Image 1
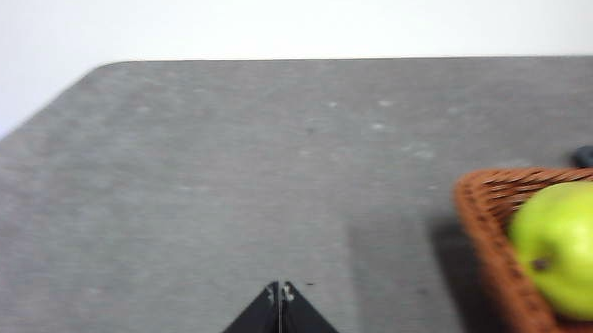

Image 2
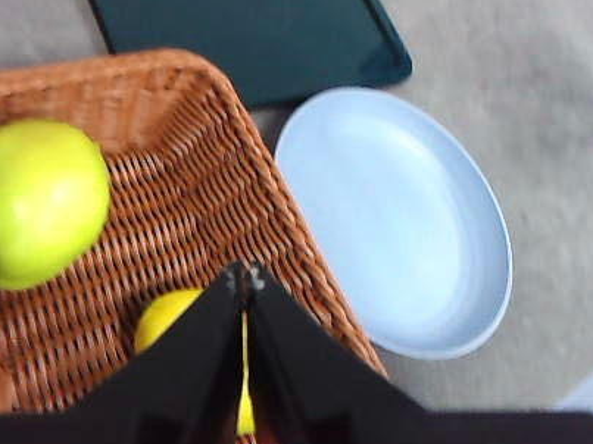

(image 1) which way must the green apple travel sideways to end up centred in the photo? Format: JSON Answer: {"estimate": "left"}
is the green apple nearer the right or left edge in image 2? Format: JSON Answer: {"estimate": "left"}
